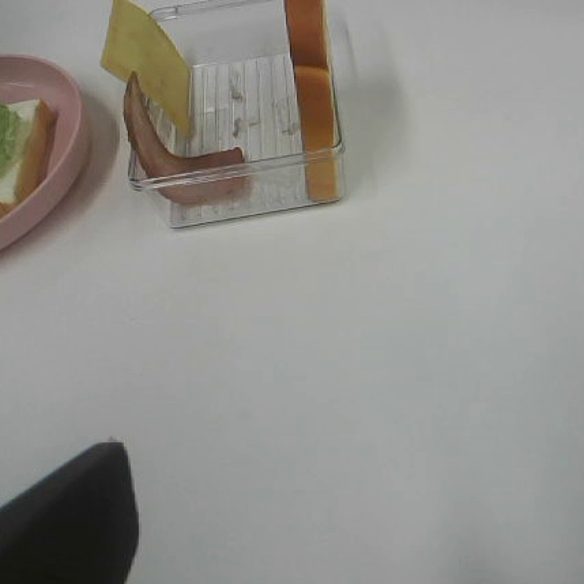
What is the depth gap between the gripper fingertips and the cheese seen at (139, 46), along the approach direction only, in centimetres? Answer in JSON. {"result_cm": 39.9}
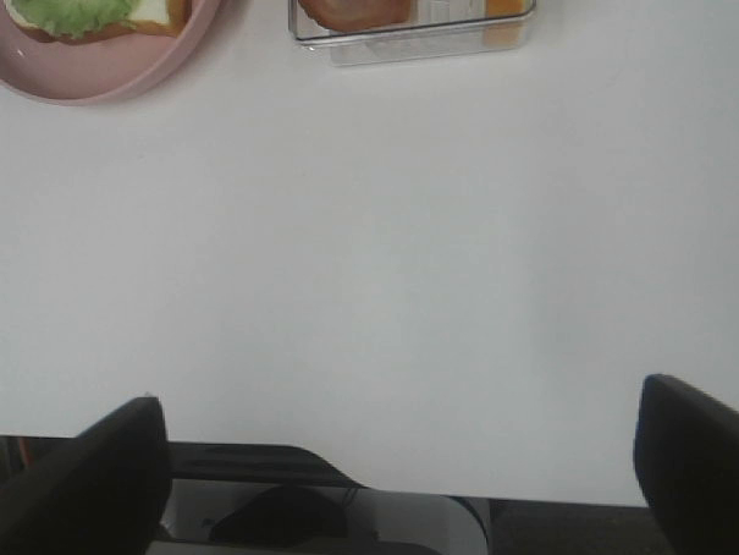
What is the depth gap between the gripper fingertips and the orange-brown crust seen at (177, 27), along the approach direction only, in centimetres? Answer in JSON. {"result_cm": 32.2}
